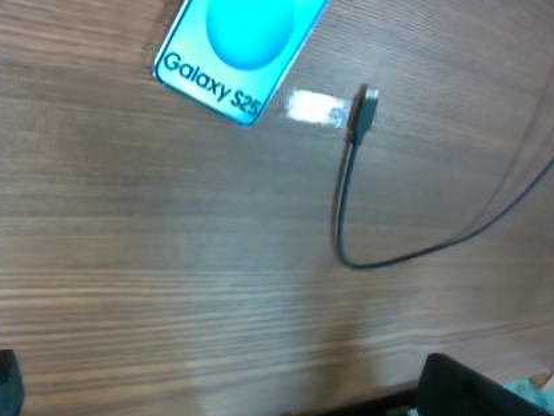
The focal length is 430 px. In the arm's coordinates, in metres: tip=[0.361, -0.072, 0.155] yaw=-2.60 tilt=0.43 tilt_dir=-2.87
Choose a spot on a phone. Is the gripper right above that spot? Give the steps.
Phone: pixel (248, 18)
Going straight down, the gripper lands at: (95, 123)
Error right in the picture ≈ 0.083 m
Error up in the picture ≈ 0.048 m
Picture right, in the arm's axes = (cos(yaw), sin(yaw)) = (cos(-2.60), sin(-2.60)) = (-0.857, -0.516)
Picture up, in the arm's axes = (-sin(yaw), cos(yaw)) = (0.516, -0.857)
Move = error right × picture right + error up × picture up = 0.083 × (-0.857, -0.516) + 0.048 × (0.516, -0.857) = (-0.046, -0.084) m
Target = tip + move = (0.361, -0.072) + (-0.046, -0.084) = (0.315, -0.156) m
Length of the move = √((-0.046)² + (-0.084)²) = 0.096 m
Lined up (within 0.02 m)? 0.096 ≥ 0.02, so no
